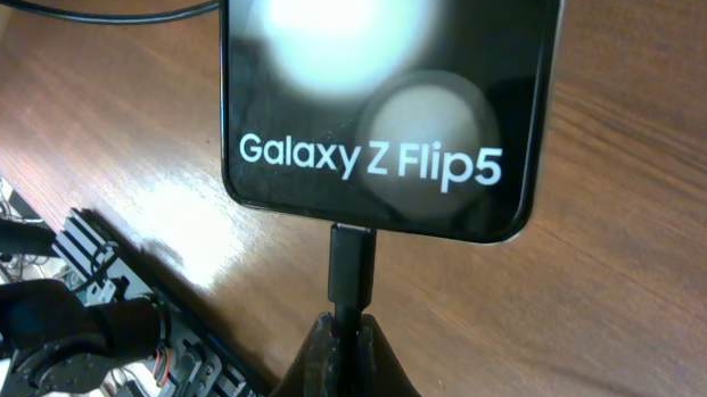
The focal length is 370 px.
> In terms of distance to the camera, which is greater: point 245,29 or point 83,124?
Point 83,124.
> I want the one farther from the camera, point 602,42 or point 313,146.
Point 602,42.
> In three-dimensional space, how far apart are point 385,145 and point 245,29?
41 mm.
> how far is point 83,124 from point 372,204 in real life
577 mm.
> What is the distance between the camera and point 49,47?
550 mm.
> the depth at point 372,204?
78 mm.
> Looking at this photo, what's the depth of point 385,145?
74 mm.
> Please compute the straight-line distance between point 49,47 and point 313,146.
687 mm.
